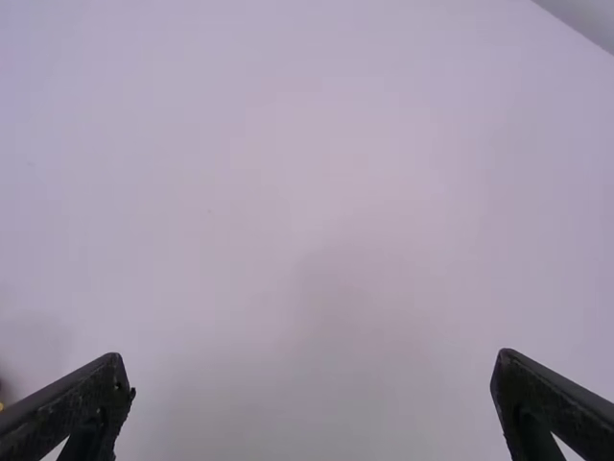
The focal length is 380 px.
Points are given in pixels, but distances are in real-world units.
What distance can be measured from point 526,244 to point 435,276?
6.5 centimetres

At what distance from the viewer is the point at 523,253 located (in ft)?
0.713

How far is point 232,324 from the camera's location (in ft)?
0.574

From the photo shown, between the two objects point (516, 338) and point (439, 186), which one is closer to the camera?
point (516, 338)

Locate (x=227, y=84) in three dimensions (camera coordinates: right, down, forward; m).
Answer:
(-0.047, -0.088, 0.221)

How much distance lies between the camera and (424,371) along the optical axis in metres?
0.184

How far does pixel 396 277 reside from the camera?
0.198m

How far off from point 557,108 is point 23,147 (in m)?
0.333

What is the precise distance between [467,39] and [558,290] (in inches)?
7.34

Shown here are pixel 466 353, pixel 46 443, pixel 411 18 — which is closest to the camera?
pixel 46 443

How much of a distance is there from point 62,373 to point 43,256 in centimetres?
5.3

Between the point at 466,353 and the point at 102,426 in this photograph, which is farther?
the point at 466,353

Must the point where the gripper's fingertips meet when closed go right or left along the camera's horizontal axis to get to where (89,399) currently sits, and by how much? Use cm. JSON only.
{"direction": "left", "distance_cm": 4.7}

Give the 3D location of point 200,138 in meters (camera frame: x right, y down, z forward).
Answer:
(-0.059, -0.053, 0.205)

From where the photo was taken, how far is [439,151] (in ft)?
0.761

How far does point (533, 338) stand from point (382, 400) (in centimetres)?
9.2

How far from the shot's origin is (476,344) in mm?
193

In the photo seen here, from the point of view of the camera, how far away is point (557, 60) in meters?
0.284

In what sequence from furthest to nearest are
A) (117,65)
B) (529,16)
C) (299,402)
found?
(529,16)
(117,65)
(299,402)

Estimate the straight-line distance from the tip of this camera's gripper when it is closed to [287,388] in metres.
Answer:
0.083

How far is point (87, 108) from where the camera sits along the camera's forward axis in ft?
0.655

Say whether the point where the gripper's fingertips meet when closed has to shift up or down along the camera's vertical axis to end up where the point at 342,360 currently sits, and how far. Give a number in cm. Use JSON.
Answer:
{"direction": "down", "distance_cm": 2.5}

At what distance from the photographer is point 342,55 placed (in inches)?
9.64

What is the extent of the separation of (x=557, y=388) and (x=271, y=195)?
0.155m

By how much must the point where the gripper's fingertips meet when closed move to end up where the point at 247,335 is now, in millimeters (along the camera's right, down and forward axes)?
(-29, 12, 80)

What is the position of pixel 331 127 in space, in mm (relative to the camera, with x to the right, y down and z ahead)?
(14, -64, 223)

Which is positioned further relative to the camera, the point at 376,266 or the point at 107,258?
the point at 376,266
